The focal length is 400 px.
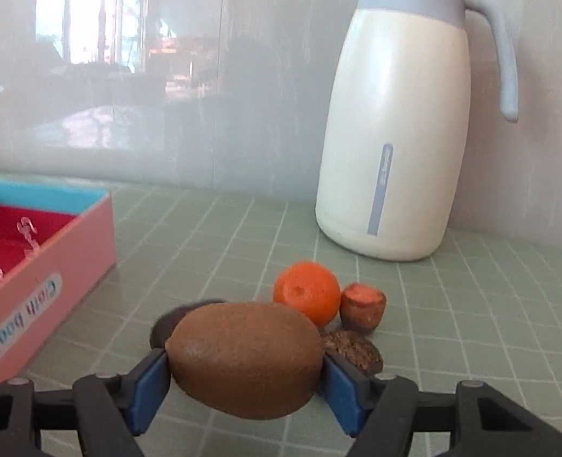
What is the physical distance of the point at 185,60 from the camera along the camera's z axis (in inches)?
16.69

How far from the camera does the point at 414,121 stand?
290mm

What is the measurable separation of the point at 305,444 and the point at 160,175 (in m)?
0.393

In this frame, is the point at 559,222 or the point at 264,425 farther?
the point at 559,222

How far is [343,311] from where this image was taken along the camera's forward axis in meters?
0.238

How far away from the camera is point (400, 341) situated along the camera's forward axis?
241 mm

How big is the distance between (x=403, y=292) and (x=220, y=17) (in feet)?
1.111

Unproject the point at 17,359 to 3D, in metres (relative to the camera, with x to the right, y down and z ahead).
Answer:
(-0.137, 0.066, 0.170)

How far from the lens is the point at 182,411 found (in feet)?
0.570

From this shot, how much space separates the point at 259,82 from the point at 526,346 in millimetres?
361

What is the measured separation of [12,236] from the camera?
289 millimetres

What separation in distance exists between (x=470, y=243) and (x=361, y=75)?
0.207m

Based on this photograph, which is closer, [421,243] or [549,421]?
[549,421]

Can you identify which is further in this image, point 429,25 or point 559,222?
point 559,222

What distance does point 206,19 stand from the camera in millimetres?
402

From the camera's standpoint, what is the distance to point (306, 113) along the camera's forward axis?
16.87 inches

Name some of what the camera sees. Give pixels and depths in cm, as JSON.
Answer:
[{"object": "brown kiwi", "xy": [248, 361], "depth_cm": 10.7}, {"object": "white jug", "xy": [396, 113], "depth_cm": 29.1}]

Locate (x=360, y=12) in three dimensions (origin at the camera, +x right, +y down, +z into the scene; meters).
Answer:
(0.068, -0.180, 0.295)
